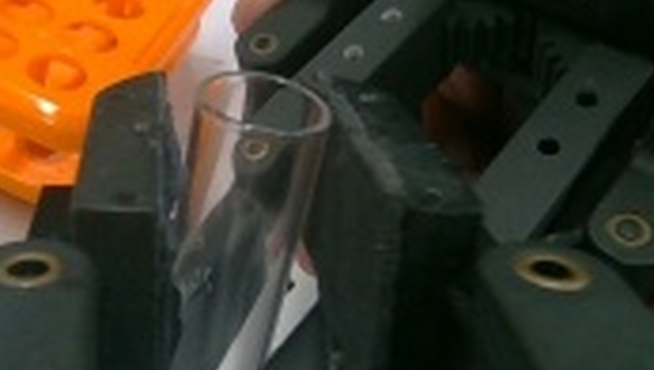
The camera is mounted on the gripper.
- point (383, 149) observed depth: 8.8 centimetres
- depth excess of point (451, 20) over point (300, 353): 5.0 centimetres
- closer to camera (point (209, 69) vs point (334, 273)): point (334, 273)
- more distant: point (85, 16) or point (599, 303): point (85, 16)
